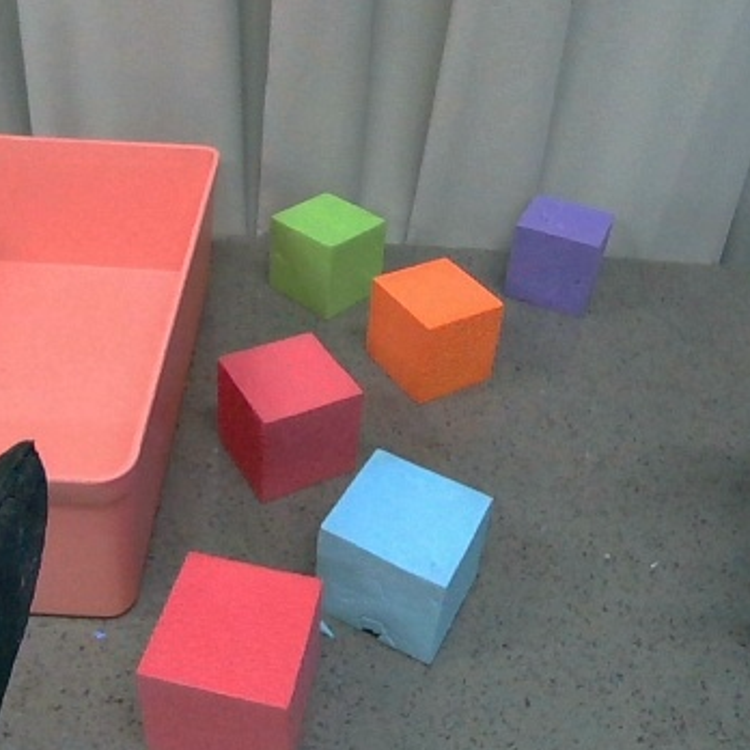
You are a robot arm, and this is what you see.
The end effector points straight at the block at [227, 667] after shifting 44 millimetres to the left and 206 millimetres down.
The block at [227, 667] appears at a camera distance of 321 millimetres.
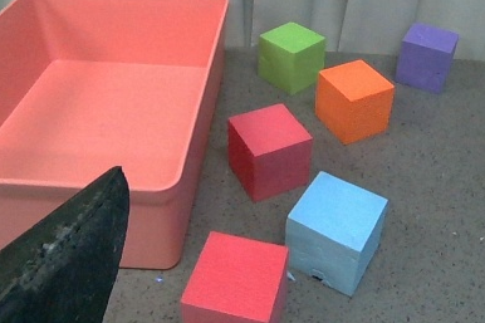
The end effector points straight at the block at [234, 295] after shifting 45 millimetres to the left and 207 millimetres down.
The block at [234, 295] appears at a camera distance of 323 millimetres.
